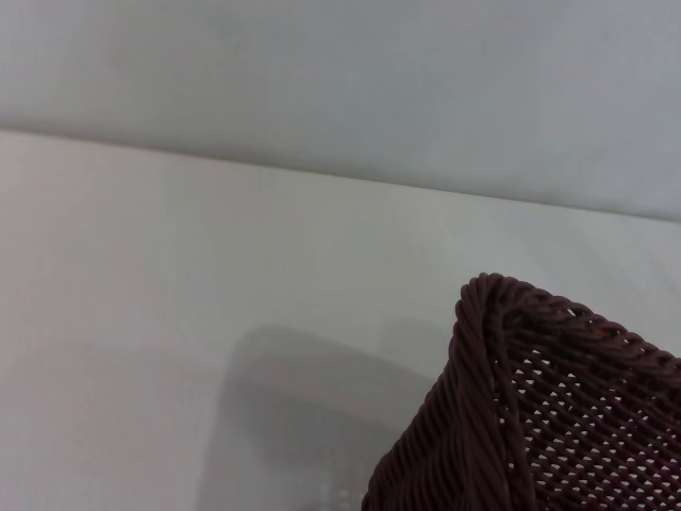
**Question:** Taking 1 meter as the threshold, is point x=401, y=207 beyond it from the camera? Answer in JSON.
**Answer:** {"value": false}

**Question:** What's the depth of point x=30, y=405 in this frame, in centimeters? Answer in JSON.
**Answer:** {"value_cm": 27.7}

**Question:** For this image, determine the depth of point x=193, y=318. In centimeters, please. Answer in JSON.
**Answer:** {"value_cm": 34.6}

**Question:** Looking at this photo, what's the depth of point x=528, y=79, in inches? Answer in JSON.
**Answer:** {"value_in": 18.7}

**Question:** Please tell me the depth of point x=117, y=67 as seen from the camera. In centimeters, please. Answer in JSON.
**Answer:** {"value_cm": 38.5}

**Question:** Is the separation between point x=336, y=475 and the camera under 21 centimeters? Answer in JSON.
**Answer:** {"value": false}

